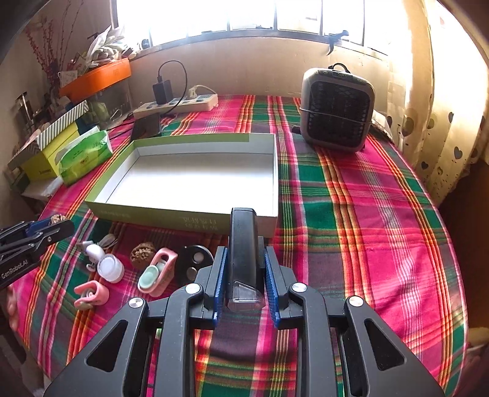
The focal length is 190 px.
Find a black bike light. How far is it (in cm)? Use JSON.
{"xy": [245, 291], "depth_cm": 8.9}
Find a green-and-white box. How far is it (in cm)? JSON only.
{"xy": [184, 182], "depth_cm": 24.2}
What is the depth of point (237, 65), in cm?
46.4
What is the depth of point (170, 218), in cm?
17.5
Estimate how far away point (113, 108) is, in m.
0.467
